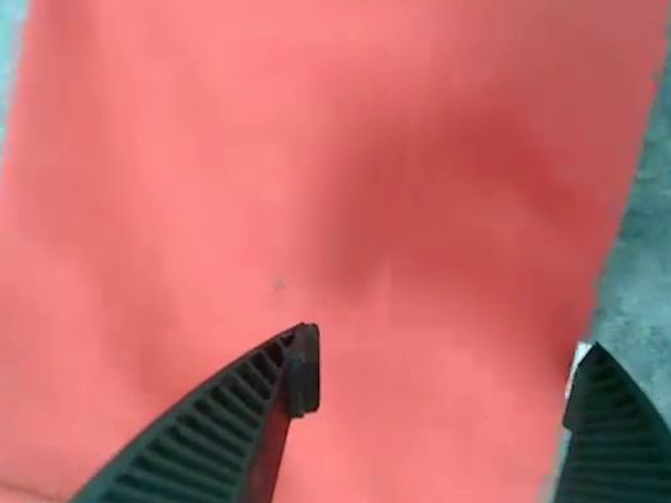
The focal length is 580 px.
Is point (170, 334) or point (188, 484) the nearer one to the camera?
point (188, 484)

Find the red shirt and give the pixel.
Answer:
(323,170)

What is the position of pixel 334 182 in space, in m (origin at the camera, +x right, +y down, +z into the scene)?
(0.000, -0.017, 0.146)

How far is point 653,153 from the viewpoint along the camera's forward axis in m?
0.134

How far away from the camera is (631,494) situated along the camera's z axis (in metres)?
0.082

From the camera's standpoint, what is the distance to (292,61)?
146 mm

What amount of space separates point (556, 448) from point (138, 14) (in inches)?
6.13

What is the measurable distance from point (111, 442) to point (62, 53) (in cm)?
11.2

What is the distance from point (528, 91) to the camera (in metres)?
0.138

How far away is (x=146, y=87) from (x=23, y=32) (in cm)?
4.6

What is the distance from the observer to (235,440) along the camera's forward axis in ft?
0.309

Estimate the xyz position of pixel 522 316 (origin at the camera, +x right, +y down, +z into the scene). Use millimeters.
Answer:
(47, 16, 144)

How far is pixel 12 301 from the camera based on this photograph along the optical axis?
0.177 metres

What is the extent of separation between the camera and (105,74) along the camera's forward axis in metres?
0.165

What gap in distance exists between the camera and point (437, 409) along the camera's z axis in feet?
0.483

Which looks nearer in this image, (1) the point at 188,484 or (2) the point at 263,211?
(1) the point at 188,484

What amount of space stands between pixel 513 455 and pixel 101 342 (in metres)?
0.116
